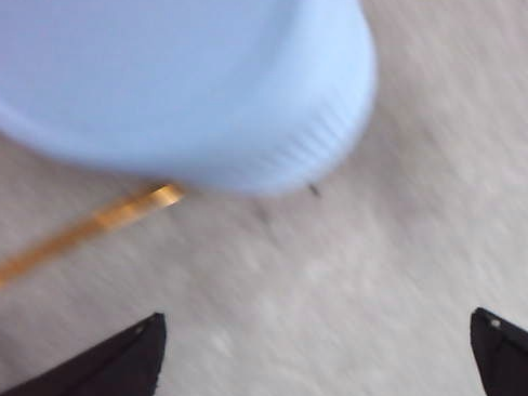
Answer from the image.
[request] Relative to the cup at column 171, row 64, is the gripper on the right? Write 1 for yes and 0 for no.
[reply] 1
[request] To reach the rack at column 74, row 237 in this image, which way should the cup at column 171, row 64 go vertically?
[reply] down
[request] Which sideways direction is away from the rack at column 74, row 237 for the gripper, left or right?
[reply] right
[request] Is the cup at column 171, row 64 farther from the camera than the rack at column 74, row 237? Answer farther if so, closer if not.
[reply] closer
